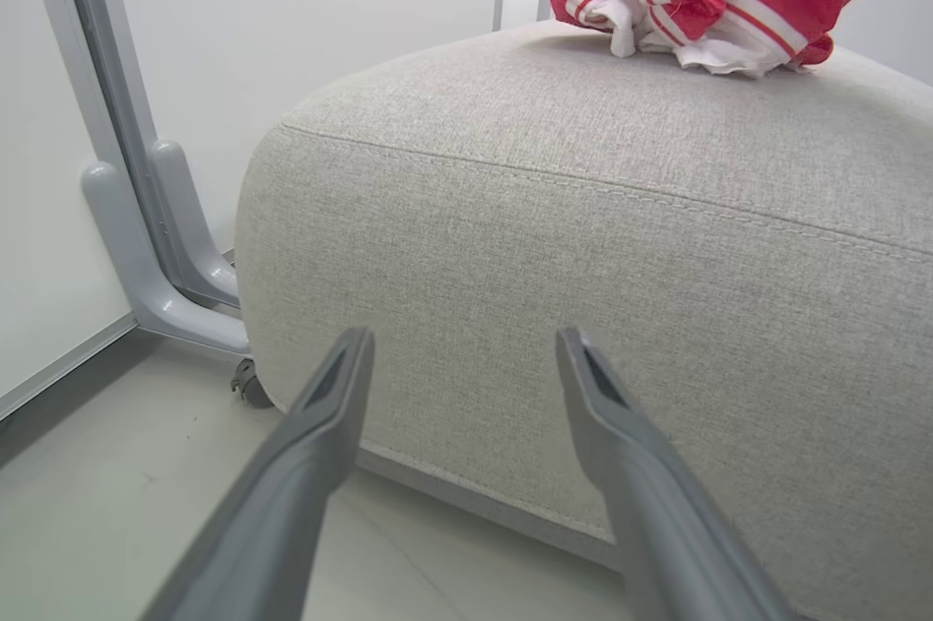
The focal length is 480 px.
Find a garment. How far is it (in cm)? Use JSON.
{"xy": [736, 19], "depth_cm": 28.2}
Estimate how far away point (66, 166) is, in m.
0.433
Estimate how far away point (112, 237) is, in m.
0.489
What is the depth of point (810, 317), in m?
0.203
